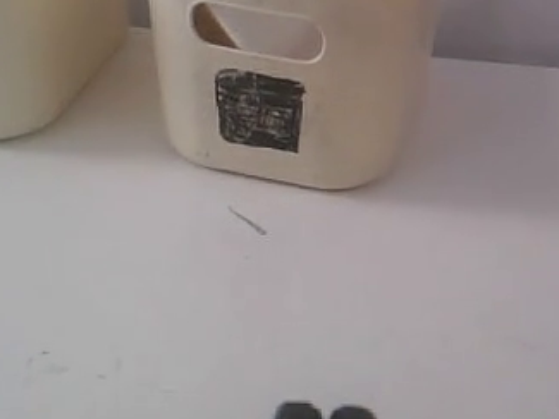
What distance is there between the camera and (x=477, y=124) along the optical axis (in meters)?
0.64

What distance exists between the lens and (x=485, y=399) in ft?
1.32

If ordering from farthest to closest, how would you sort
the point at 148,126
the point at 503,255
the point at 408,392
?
the point at 148,126, the point at 503,255, the point at 408,392

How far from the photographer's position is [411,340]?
43.4cm

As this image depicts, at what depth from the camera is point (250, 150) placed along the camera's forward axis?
539mm

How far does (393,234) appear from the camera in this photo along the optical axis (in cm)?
51.6

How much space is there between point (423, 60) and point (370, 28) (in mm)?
70

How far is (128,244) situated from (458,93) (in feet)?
1.02

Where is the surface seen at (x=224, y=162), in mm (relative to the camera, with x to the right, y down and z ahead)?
(-36, -31, 555)

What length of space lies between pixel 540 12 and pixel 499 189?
0.26 meters

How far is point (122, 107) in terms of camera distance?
0.65 meters

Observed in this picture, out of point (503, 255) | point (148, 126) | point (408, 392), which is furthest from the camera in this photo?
point (148, 126)

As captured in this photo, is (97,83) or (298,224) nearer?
(298,224)

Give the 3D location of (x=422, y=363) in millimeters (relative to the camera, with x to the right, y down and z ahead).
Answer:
(72, 77, 421)

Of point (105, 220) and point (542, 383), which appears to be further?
point (105, 220)

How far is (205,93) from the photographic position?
1.712 ft

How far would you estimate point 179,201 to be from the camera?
1.785 ft

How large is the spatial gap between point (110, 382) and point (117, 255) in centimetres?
10.4

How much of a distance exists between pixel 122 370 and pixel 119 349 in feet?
0.05

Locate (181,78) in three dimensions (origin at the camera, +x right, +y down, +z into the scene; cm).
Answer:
(-5.9, -8.0, 52.4)

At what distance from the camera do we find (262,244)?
1.659 ft

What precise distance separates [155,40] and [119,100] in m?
0.14

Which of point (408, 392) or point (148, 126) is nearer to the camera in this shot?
point (408, 392)
